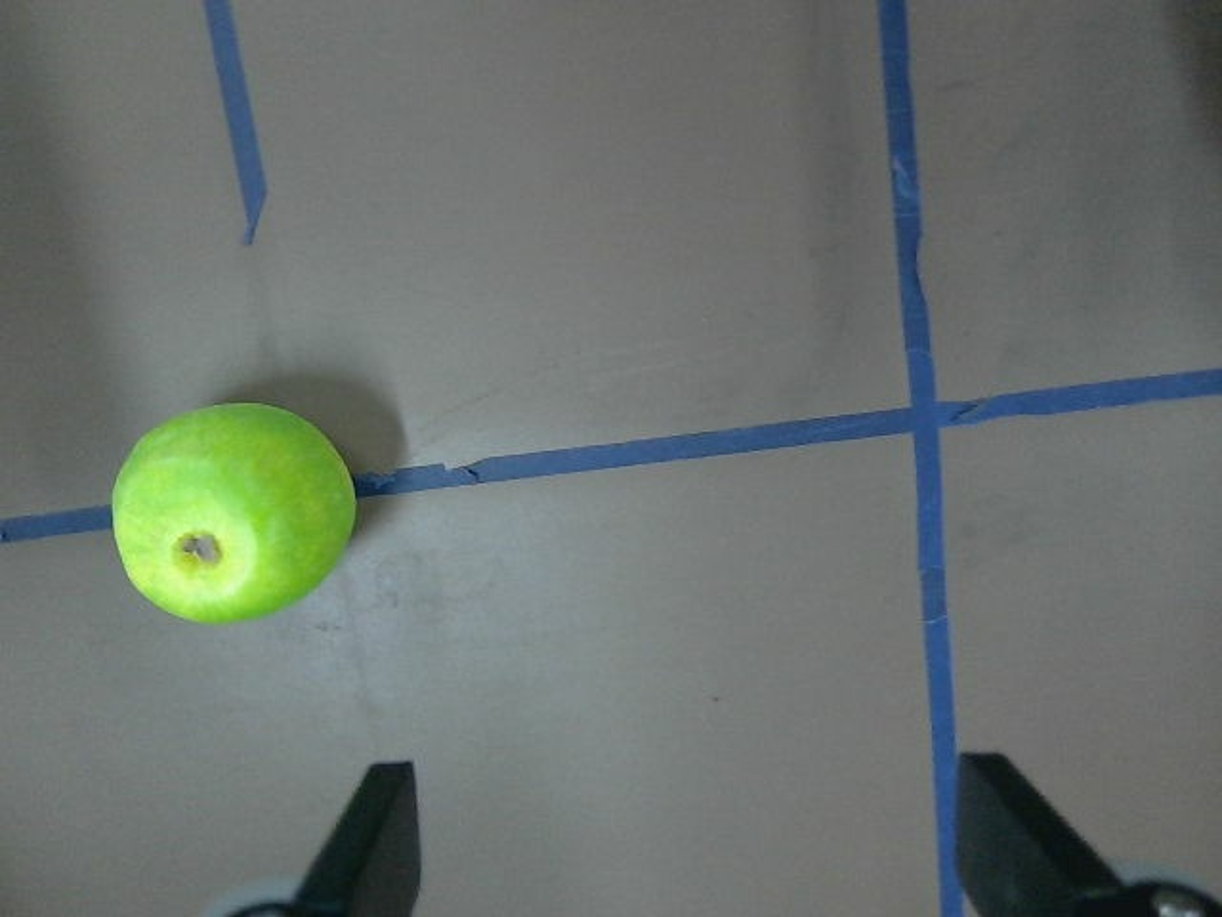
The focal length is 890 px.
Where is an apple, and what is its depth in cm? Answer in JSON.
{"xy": [235, 497], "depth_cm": 29.4}
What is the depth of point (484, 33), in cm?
31.6
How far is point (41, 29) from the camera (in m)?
0.322
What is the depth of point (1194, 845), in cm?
38.0
